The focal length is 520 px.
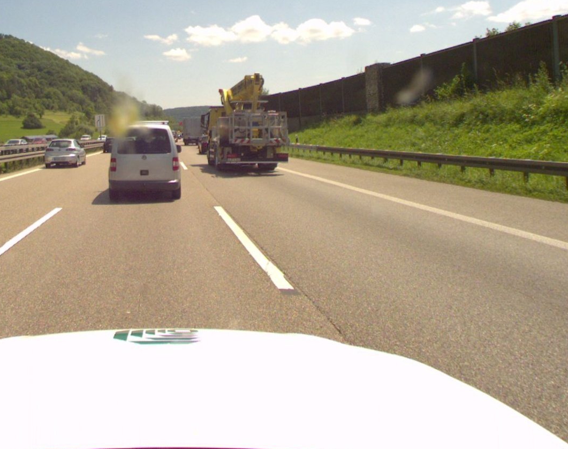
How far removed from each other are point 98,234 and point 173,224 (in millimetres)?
1419

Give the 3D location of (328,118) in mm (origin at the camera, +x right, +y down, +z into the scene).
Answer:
(3439, -8698, 44983)

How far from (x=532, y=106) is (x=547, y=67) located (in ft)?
12.0

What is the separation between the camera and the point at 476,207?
11476mm

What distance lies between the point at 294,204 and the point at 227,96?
1436 centimetres

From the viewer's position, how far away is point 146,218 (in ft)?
30.4

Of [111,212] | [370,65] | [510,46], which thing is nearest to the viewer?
[111,212]

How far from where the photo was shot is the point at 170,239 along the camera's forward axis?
24.3 ft

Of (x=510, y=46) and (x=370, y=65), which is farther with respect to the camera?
(x=370, y=65)

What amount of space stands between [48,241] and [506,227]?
6.89 meters

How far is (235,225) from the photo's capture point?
29.5 ft

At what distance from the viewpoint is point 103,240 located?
729cm

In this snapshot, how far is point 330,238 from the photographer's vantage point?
7.92 meters

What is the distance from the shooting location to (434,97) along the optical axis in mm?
31828

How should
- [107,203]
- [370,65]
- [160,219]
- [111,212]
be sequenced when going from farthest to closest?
[370,65] → [107,203] → [111,212] → [160,219]

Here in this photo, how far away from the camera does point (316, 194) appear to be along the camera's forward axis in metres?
13.4

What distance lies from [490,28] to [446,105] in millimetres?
8449

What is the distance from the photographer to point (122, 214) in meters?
9.66

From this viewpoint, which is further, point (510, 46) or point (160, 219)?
point (510, 46)

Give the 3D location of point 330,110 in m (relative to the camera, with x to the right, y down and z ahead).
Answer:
(3.75, -9.82, 46.89)

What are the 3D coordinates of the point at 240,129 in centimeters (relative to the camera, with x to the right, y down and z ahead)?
(-172, -351, 1977)

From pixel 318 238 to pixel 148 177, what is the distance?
16.5 ft

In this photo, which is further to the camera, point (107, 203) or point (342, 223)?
point (107, 203)
